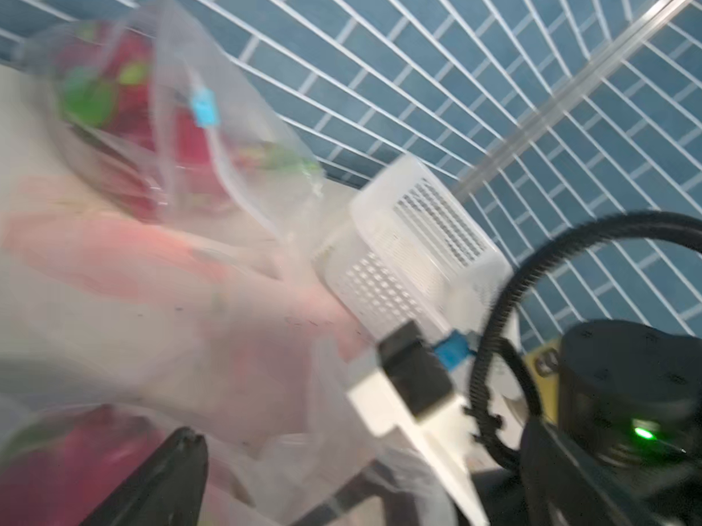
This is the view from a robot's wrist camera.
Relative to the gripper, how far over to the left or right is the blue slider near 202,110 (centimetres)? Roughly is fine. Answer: The off-center distance of the blue slider near 202,110 from the gripper centerline is 11 centimetres to the left.
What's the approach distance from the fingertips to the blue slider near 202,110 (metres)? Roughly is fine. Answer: To be level with the blue slider near 202,110, the gripper must still advance 0.21 metres.
